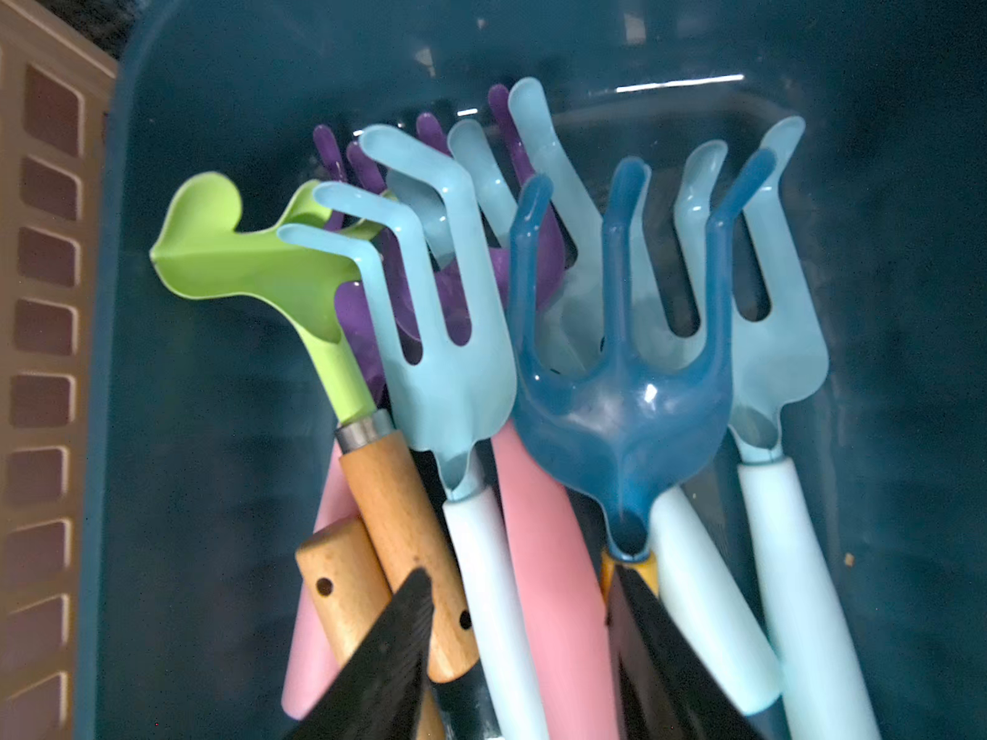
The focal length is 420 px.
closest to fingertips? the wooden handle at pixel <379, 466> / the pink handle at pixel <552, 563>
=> the pink handle
